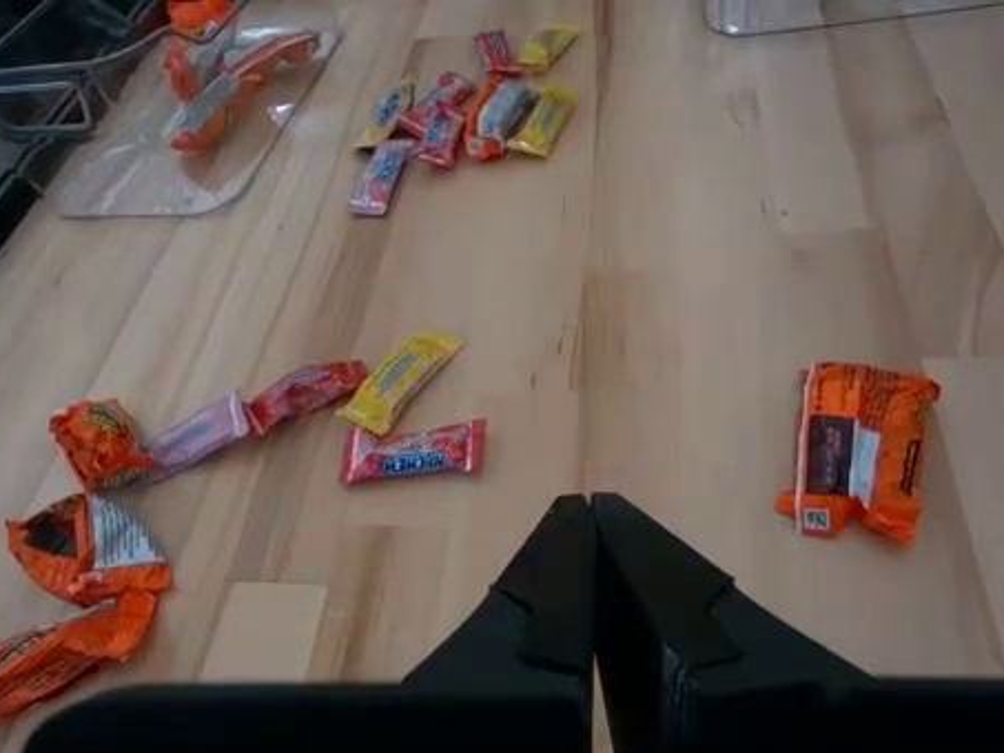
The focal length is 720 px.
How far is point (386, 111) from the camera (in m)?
0.449
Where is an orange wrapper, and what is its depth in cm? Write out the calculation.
Pixel: (23, 672)
Endpoints: (21, 635), (46, 696)
Apparent span = √((46 − 21)² + (696 − 635)²) = 66 px
Actual span ≈ 2.5 cm
Depth = focal length × actual span / apparent span = 720 × 2.5 / 66 = 27.3 cm
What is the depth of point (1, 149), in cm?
42.1
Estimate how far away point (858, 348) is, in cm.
29.7
